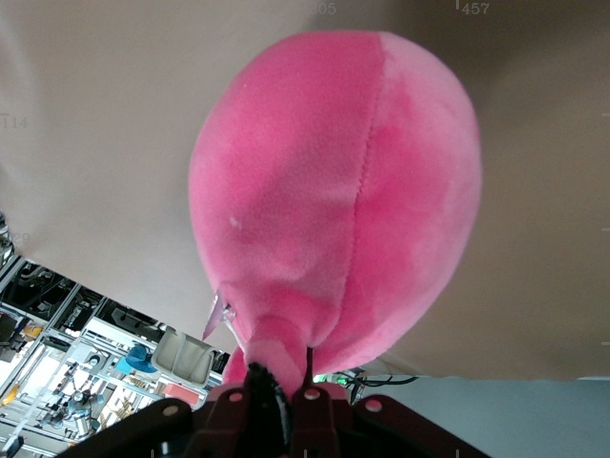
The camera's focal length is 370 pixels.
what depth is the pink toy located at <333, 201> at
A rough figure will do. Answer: 15 centimeters.
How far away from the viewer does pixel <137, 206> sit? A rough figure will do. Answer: 73 centimeters.
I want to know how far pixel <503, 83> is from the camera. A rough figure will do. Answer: 31 centimeters.
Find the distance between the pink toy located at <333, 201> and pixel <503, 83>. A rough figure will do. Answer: 24 centimeters.
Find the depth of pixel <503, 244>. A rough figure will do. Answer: 47 centimeters.
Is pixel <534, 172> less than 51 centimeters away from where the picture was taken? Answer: Yes.
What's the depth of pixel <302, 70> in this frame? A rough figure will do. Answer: 17 centimeters.
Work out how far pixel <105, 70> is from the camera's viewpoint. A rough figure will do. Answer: 44 centimeters.
